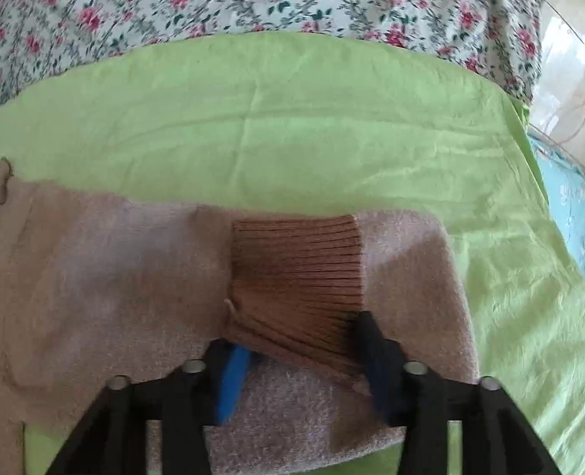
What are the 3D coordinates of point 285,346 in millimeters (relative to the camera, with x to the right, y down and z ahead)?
(-3, 43, 98)

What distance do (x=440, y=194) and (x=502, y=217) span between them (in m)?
0.071

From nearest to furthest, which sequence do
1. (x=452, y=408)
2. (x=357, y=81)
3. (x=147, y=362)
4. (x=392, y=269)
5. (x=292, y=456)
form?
1. (x=452, y=408)
2. (x=292, y=456)
3. (x=147, y=362)
4. (x=392, y=269)
5. (x=357, y=81)

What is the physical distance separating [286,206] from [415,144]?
14.3 centimetres

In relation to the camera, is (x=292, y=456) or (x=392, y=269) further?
(x=392, y=269)

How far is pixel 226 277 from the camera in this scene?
12.6 cm

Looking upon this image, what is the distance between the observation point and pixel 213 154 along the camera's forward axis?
0.182 meters

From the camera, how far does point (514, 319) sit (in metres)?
0.123

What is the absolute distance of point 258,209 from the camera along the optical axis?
0.522ft

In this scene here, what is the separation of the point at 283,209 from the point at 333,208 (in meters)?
0.032

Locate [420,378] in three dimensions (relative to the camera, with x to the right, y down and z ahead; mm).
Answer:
(39, 43, 65)

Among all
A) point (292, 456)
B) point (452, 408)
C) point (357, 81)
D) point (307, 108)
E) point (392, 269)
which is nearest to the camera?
point (452, 408)

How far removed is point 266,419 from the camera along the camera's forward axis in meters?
0.088

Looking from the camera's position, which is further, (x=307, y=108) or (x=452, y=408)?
(x=307, y=108)

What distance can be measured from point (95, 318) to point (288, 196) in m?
0.137

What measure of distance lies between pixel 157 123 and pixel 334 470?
11.12 inches

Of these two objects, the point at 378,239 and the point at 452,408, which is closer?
the point at 452,408

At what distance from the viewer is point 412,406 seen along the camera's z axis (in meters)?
0.059

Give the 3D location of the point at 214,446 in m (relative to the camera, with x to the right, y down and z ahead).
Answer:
(-0.033, 0.084, 0.079)

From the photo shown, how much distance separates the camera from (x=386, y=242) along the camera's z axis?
0.427 feet

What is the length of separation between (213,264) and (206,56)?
25.7 centimetres

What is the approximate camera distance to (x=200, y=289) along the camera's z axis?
4.79 inches

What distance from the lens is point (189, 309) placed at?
0.116 meters
